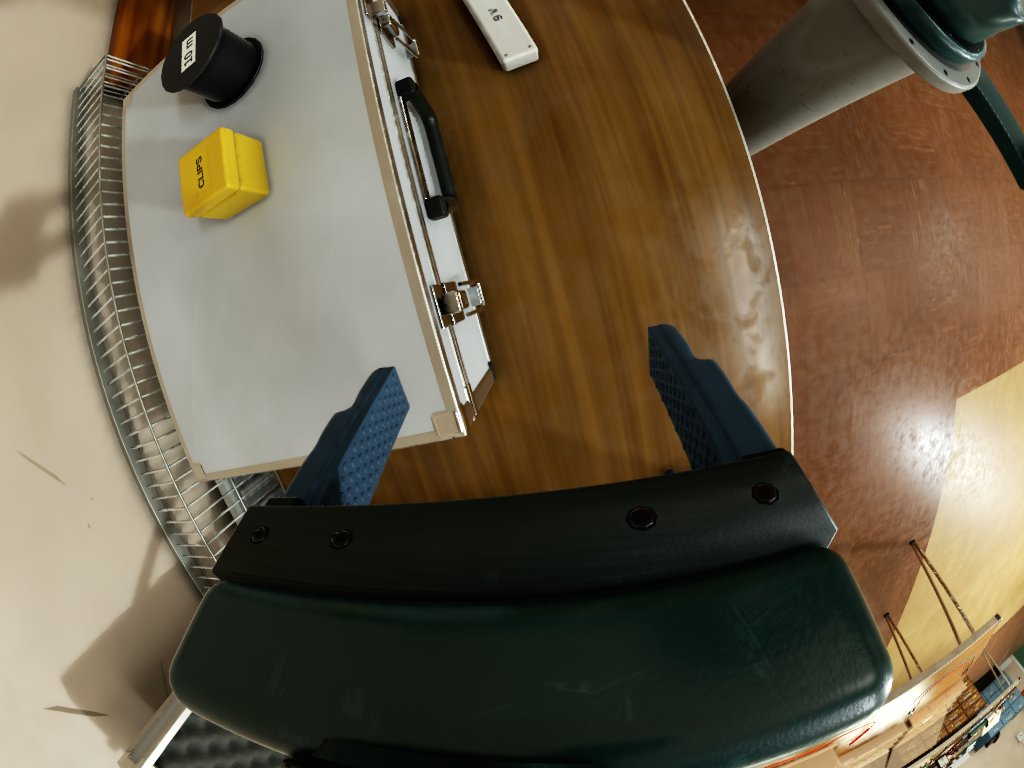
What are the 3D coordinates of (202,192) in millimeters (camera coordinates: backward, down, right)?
(-202, -132, -213)

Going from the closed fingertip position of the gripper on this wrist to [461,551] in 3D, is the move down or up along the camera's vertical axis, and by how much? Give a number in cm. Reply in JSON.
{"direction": "down", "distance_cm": 3.1}

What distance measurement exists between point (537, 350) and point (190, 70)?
415 mm

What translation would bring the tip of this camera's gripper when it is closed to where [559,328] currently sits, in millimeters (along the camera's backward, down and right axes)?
(-260, -51, 45)

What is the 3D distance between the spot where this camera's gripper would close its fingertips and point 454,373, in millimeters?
144

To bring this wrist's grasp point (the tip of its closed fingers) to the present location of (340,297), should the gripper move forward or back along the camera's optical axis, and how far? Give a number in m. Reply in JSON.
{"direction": "forward", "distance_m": 0.111}

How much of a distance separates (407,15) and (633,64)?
26.7cm

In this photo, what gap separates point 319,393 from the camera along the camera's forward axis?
0.934 ft

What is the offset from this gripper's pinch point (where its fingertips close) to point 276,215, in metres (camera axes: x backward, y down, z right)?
(-0.099, -0.120, -0.180)

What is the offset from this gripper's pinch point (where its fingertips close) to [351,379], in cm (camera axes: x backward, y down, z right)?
(-12.6, 0.3, -11.9)

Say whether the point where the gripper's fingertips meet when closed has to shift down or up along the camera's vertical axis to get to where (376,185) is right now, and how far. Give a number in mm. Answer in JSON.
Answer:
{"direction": "up", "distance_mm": 127}

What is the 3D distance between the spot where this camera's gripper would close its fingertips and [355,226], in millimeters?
178

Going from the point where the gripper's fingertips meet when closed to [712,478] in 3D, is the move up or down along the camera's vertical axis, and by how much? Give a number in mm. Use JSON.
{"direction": "down", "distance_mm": 21}

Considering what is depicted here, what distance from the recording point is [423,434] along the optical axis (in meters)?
0.284

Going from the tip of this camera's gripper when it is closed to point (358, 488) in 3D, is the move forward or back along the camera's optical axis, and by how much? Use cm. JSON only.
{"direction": "back", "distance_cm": 4.1}

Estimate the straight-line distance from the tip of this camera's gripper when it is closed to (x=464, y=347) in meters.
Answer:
0.188

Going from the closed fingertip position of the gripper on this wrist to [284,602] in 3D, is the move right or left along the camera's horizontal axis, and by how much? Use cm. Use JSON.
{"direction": "left", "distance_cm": 4.0}

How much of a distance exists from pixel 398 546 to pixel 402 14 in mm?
543

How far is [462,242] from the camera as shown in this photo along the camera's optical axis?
1.307 ft

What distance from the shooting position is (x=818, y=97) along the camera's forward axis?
0.890 ft
